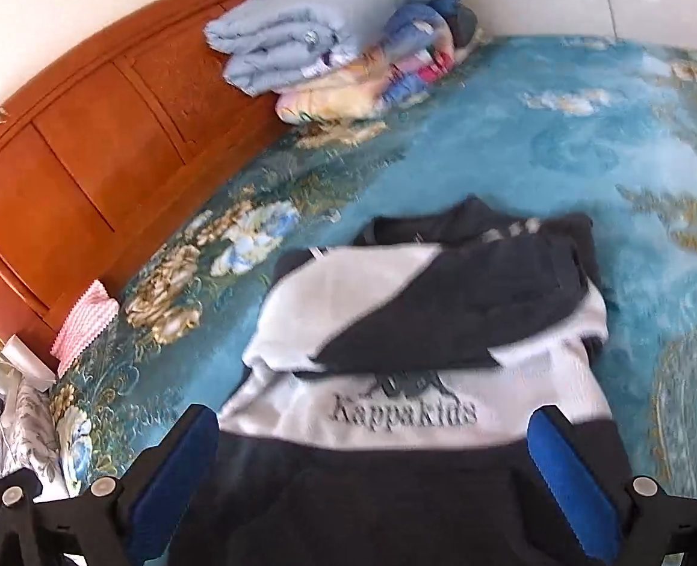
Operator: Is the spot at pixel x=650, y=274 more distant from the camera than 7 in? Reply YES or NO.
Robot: YES
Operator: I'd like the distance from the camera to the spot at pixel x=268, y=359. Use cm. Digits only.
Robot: 34
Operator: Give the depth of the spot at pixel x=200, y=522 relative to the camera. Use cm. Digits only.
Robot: 26
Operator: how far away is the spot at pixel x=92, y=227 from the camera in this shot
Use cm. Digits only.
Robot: 72
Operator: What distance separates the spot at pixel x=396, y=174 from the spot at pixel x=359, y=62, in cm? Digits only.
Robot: 34
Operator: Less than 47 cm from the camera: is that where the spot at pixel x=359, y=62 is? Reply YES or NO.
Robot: NO
